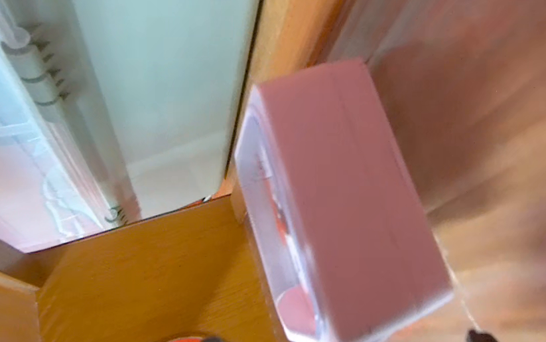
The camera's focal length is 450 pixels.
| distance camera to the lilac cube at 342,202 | 9.9 centimetres |
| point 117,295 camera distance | 32.2 centimetres |
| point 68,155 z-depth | 27.0 centimetres |
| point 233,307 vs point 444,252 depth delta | 20.5 centimetres |
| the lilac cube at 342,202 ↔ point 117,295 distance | 25.8 centimetres |
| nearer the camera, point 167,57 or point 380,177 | Point 380,177 |
